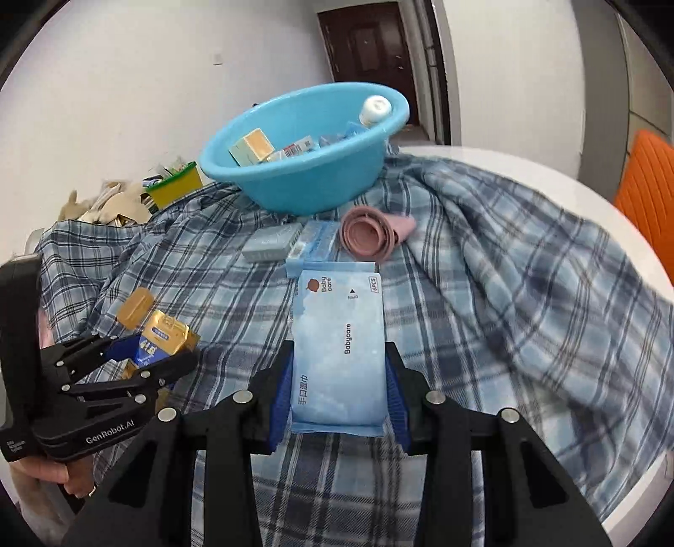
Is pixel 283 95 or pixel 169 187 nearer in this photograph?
pixel 283 95

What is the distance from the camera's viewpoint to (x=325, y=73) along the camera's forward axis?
273.1 cm

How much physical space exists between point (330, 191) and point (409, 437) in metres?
0.288

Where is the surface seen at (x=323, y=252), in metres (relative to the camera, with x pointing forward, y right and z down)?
(0.245, -0.011, -0.028)

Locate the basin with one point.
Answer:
[302, 176]

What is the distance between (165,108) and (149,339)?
43.18 inches

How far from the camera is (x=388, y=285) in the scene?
0.746 ft

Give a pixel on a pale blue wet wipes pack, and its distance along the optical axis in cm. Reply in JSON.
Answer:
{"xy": [337, 337], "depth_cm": 11.3}

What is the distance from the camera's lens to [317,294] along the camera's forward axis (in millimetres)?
125

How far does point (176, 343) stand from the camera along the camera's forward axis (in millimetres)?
165

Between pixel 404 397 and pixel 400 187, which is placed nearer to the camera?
pixel 404 397

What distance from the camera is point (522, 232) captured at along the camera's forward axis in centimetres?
22.4

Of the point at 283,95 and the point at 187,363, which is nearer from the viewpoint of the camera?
the point at 187,363

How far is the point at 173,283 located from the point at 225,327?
0.479ft

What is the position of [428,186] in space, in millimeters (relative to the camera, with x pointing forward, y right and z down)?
(306, 121, -125)

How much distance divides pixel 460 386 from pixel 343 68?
4303 millimetres

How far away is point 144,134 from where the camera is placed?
0.656 m

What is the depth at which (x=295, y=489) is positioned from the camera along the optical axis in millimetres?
120

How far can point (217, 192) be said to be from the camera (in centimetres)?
47.1
